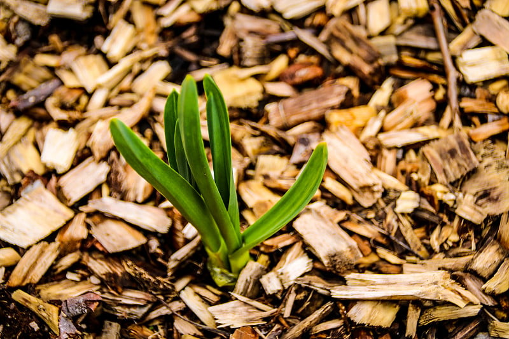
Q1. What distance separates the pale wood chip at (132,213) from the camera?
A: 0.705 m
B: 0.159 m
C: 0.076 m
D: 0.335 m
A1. D

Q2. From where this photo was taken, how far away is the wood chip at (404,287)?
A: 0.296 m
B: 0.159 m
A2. A

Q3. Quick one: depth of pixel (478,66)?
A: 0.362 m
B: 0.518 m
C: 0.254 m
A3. A

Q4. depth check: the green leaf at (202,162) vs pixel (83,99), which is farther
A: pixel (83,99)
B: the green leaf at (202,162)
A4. A

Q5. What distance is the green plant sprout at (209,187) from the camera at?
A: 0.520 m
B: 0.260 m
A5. B

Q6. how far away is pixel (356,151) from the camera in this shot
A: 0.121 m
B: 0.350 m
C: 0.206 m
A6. B

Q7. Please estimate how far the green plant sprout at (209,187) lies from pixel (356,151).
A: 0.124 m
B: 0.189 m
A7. A

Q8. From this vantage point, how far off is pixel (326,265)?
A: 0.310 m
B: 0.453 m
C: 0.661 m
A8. A

